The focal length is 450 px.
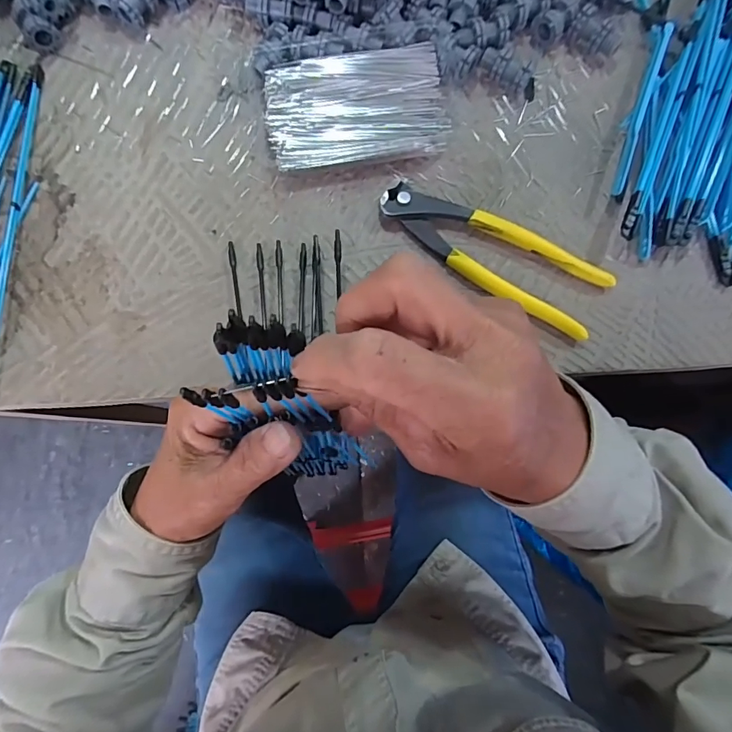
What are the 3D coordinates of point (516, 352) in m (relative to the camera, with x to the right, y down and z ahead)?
(0.049, -0.004, 0.145)

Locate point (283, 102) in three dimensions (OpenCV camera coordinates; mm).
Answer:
(-60, -192, 327)

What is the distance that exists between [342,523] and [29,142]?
0.855m

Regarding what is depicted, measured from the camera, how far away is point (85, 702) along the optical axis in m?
0.221

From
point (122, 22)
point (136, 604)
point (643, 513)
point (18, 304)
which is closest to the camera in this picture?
point (643, 513)

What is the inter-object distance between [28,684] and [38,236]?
27.8 centimetres

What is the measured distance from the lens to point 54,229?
32.5 centimetres

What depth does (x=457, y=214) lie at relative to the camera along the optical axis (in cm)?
31.3

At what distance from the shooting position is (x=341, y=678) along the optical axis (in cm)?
29.4

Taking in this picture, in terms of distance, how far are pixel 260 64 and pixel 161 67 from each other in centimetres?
8.5

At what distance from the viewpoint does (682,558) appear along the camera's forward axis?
20.3 centimetres

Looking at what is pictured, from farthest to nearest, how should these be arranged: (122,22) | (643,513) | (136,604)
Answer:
(122,22)
(136,604)
(643,513)

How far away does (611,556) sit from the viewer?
215 millimetres

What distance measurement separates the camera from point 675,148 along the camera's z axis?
31.5 centimetres

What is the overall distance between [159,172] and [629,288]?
34.8cm

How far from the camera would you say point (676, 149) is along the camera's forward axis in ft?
1.032

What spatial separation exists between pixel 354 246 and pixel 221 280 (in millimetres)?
97

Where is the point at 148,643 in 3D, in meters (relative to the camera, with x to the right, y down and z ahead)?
(-0.114, 0.146, 0.237)

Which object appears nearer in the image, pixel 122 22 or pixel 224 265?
pixel 224 265

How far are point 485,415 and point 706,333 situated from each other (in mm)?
260

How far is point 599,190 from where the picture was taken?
0.326m

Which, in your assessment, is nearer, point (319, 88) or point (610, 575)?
point (610, 575)
